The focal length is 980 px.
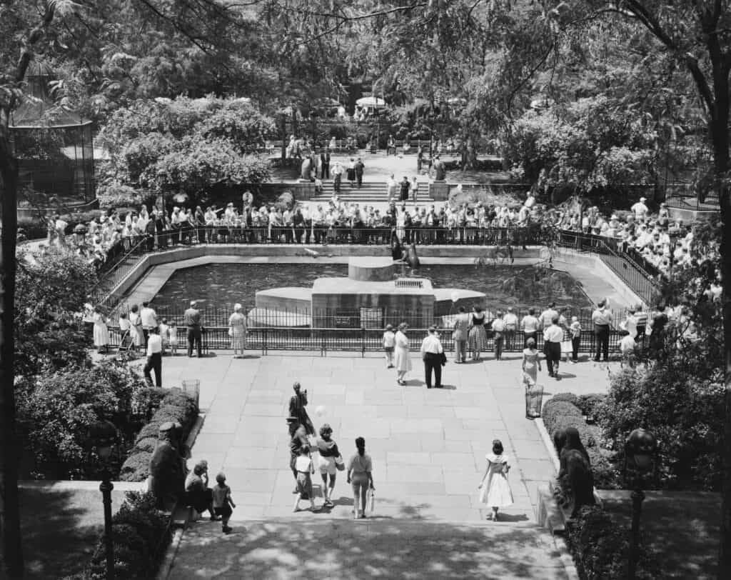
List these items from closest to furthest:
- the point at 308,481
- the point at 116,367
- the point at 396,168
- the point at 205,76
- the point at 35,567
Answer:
the point at 35,567 → the point at 308,481 → the point at 116,367 → the point at 205,76 → the point at 396,168

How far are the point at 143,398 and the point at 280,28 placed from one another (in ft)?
23.5

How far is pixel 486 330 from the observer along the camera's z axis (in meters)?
23.1

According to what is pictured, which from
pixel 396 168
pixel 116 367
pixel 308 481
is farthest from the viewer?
pixel 396 168

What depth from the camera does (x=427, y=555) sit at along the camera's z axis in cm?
1206

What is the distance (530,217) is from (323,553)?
4.80 m

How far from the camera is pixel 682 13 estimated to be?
37.7ft

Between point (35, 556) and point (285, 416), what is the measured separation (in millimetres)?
6746

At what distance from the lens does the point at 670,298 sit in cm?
1181

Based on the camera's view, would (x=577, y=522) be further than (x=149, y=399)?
No

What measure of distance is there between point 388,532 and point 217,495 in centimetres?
230

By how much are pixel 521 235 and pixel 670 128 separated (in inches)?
97.4

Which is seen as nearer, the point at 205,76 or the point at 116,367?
the point at 116,367

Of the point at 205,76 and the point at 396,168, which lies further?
the point at 396,168

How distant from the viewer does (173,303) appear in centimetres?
2794

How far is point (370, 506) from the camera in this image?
14.1m

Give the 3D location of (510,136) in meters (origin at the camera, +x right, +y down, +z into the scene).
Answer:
(1.89, -2.00, 12.84)

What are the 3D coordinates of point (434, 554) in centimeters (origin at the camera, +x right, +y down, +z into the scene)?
(85, 325, 1209)

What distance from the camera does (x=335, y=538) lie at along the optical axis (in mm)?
12562

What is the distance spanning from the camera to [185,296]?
2884cm

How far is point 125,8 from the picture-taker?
12.0 metres

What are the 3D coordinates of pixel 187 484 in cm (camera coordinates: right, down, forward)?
(-239, 261, 1317)

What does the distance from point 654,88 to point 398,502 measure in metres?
6.90
